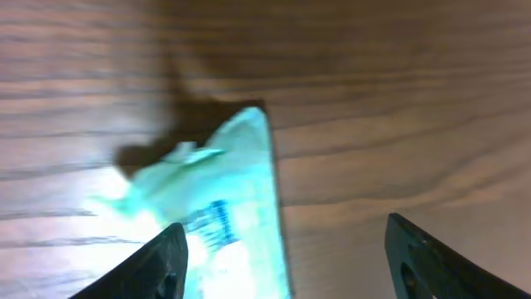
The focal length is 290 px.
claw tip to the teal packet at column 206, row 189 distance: 2in
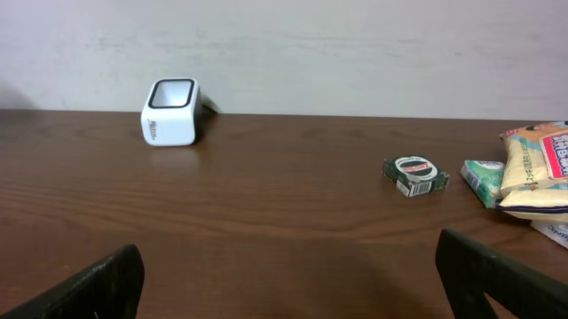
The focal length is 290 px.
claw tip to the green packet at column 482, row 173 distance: 15in
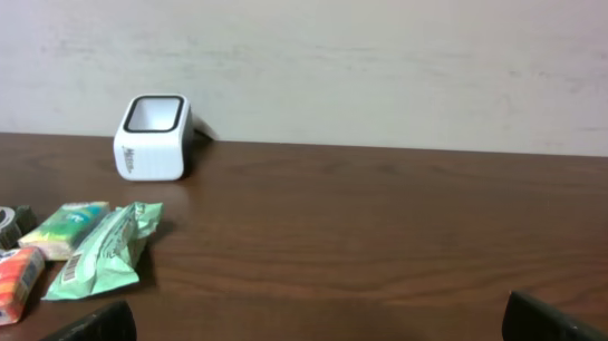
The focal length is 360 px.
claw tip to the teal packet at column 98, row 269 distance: 11in
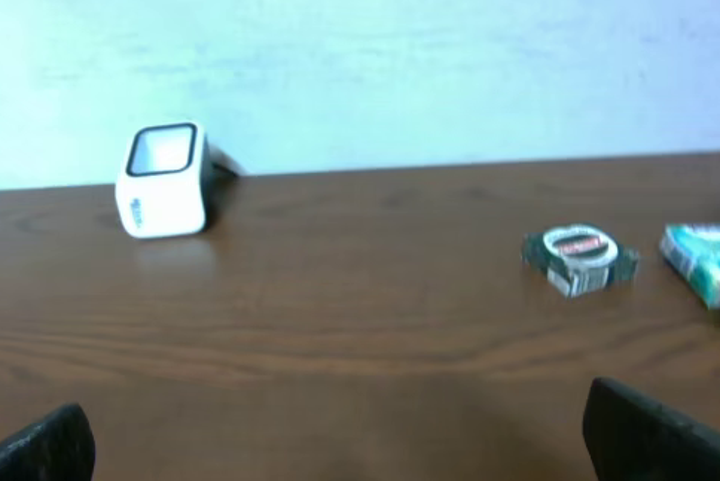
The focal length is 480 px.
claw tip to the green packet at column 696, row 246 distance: 16in
